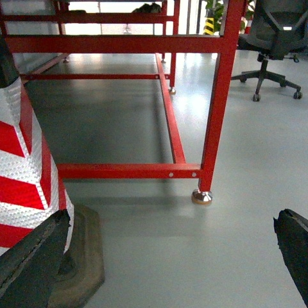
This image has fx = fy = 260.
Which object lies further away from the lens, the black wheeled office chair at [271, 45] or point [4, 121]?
It's the black wheeled office chair at [271, 45].
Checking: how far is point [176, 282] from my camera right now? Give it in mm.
It's 682 mm away.
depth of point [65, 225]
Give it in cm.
Estimated at 9.4 cm.
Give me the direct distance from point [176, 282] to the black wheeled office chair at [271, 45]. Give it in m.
Somewhere around 1.745 m.
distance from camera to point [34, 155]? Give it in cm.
53.3 cm or so.
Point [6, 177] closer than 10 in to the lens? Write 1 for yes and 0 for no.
0
